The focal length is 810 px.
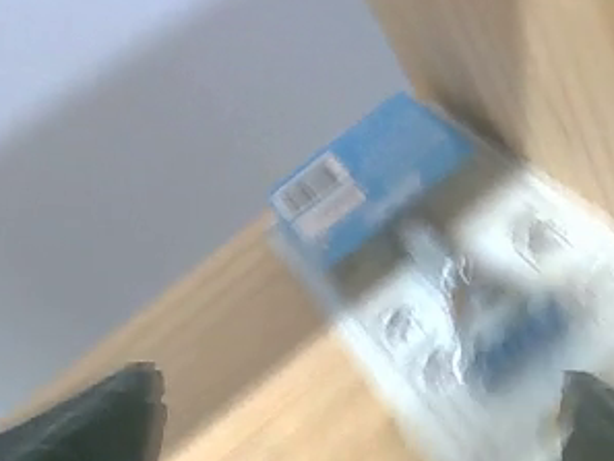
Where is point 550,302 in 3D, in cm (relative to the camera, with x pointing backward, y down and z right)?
(-28.1, 2.6, 8.7)

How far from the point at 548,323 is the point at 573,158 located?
0.198ft

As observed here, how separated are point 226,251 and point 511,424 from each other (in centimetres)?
18.8

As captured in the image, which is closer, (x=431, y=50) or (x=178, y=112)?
(x=431, y=50)

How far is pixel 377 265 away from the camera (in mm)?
340

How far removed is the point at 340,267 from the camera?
0.351m

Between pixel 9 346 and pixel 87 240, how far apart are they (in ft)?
0.297

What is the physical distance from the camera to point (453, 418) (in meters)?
0.271

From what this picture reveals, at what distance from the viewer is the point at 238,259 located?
0.394m

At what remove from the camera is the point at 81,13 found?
47.2 centimetres

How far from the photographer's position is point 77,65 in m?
0.484

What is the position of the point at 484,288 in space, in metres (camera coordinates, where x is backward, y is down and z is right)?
(-0.300, 0.022, 0.067)

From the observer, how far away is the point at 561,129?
279 mm

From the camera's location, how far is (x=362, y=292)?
0.335 metres

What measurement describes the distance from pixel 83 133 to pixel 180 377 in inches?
7.97

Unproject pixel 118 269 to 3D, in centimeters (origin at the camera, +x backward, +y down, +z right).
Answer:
(-55.4, 2.7, -12.4)

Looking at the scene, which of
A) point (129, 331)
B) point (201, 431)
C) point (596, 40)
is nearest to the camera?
point (596, 40)

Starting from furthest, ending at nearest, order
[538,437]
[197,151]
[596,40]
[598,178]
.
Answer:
[197,151] → [598,178] → [538,437] → [596,40]

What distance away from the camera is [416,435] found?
0.275 meters

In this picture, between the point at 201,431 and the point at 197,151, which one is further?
the point at 197,151

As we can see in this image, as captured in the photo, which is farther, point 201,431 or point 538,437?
point 201,431

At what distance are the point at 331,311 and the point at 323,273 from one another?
21mm
